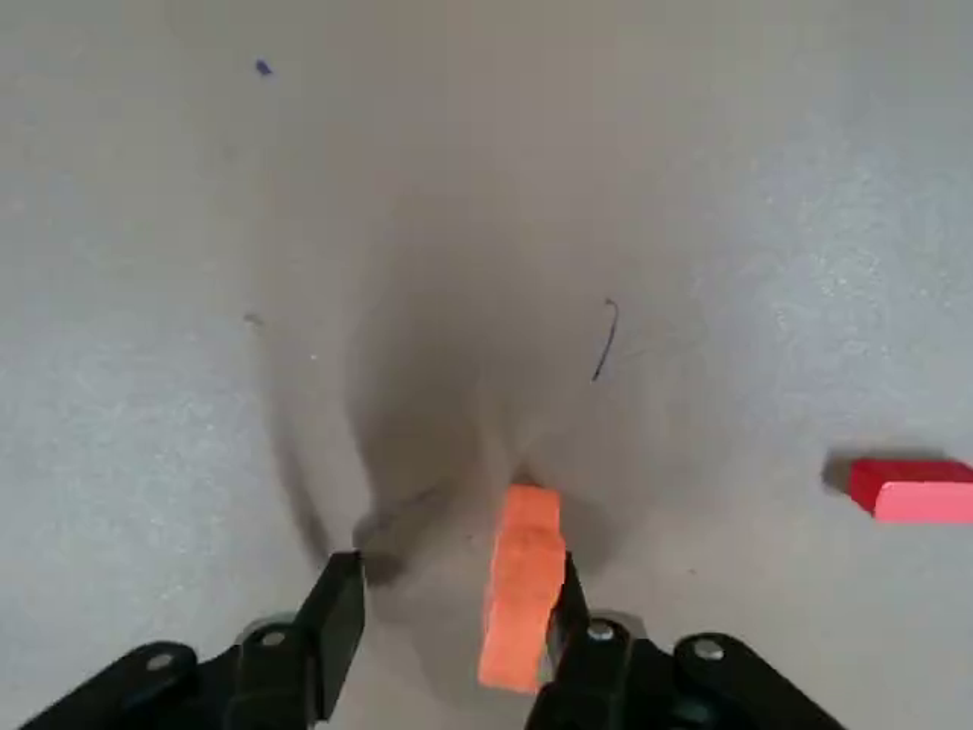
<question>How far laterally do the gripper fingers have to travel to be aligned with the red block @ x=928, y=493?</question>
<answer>0.119 meters to the right.</answer>
